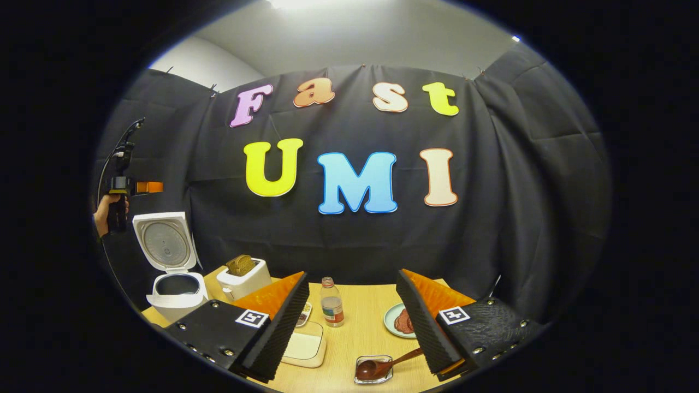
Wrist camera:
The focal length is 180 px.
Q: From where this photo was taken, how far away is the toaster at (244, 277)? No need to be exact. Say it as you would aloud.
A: Forty-five centimetres
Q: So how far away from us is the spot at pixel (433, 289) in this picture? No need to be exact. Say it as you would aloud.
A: Ten centimetres
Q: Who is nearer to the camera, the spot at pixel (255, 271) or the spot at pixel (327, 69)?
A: The spot at pixel (255, 271)
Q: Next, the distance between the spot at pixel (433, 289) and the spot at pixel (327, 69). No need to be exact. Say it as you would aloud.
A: One hundred twenty-two centimetres
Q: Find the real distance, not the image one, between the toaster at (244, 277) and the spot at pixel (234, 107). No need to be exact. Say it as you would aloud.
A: Ninety-nine centimetres
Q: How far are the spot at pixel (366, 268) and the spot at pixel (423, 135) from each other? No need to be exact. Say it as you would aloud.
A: Seventy-six centimetres
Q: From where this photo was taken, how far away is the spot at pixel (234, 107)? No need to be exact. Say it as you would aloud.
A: Seventy-two centimetres
